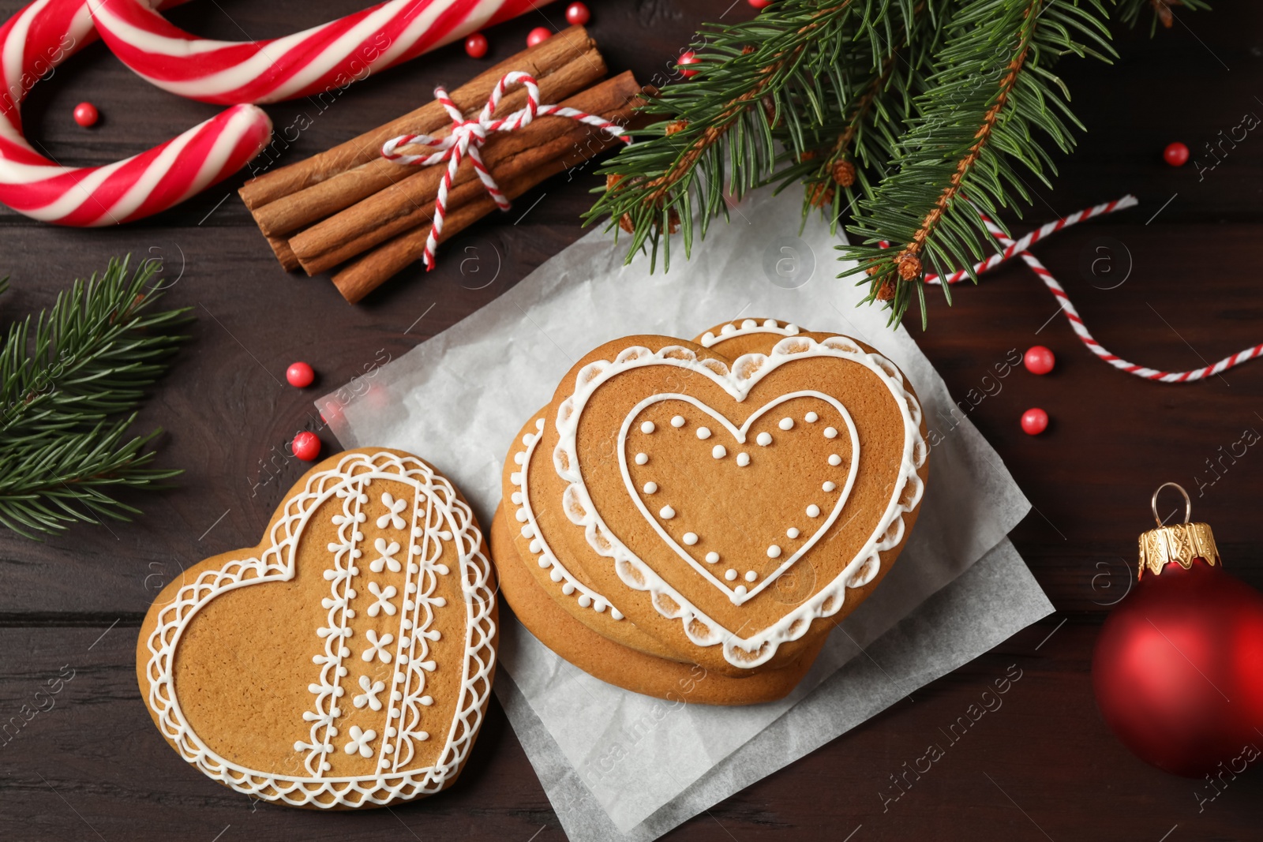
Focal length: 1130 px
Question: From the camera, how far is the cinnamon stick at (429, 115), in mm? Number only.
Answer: 248

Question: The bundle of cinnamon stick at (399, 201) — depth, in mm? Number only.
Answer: 246

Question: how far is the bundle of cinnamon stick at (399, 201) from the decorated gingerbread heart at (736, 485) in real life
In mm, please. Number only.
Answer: 97

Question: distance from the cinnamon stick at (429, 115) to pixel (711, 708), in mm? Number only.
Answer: 143

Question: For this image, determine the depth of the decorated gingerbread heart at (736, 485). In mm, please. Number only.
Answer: 219

